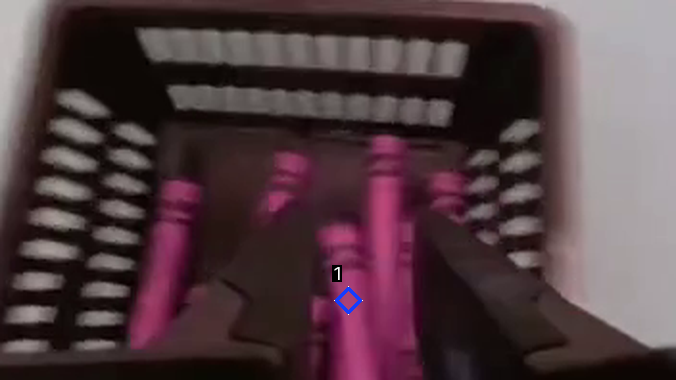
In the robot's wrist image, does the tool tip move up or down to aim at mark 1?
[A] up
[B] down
[B]
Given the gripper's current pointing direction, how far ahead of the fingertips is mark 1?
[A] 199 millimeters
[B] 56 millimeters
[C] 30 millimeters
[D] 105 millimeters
[C]
